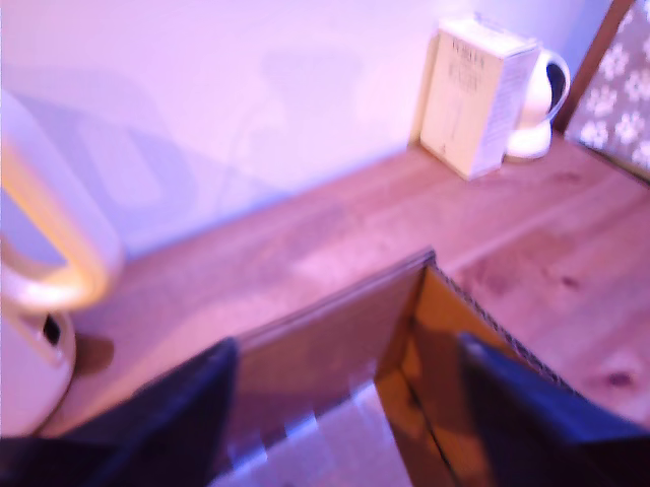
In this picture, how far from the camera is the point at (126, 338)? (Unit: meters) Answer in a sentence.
The point at (126, 338) has a depth from the camera of 0.395 m.
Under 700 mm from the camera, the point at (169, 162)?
Yes
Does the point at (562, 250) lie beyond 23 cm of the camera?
Yes
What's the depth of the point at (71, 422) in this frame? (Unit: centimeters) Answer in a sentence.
The camera is separated from the point at (71, 422) by 34.4 cm.
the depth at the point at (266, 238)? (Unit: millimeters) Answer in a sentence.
From the viewpoint of this photo, the point at (266, 238) is 476 mm away.
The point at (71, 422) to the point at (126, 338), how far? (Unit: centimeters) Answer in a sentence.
The point at (71, 422) and the point at (126, 338) sit about 7.6 cm from each other.
